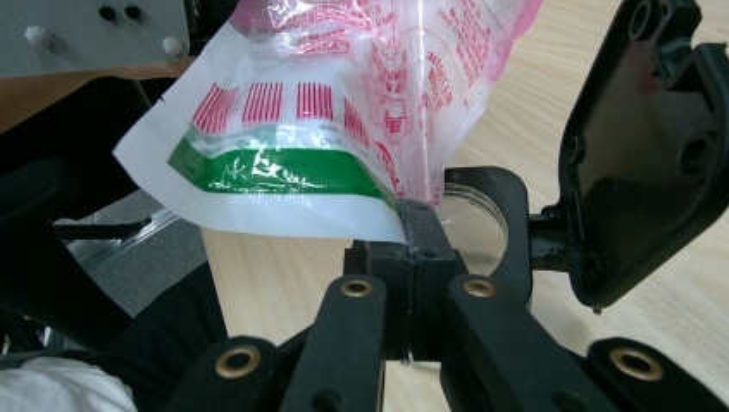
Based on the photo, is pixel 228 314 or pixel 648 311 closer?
pixel 648 311

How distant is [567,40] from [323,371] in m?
0.37

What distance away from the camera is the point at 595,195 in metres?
0.12

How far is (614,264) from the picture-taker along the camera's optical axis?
0.324 ft

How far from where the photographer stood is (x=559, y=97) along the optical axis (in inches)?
11.49

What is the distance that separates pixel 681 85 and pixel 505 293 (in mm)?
56

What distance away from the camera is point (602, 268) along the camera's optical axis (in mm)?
106

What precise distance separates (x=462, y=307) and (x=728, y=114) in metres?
0.06

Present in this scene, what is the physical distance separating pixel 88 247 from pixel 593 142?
1.73 metres

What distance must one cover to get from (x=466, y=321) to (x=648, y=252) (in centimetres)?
4.7

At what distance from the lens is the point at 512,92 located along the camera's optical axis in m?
0.31

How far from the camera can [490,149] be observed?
28.2 cm

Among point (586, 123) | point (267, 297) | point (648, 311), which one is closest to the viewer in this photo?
point (586, 123)

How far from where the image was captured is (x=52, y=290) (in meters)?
0.37

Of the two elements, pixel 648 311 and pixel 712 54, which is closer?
pixel 712 54

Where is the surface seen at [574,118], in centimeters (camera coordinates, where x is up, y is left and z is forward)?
(3.2, -7.8, 13.7)

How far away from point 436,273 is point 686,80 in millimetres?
63

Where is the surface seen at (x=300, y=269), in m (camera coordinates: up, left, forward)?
(-0.046, 0.046, 0.272)

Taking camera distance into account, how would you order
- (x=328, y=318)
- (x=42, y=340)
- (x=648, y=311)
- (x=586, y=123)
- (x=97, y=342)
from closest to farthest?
(x=328, y=318), (x=586, y=123), (x=648, y=311), (x=97, y=342), (x=42, y=340)

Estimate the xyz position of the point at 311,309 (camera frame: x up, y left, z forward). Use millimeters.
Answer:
(-69, 36, 250)

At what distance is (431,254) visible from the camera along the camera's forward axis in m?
0.08

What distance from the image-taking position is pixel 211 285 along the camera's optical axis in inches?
15.14

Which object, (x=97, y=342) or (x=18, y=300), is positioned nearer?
(x=18, y=300)
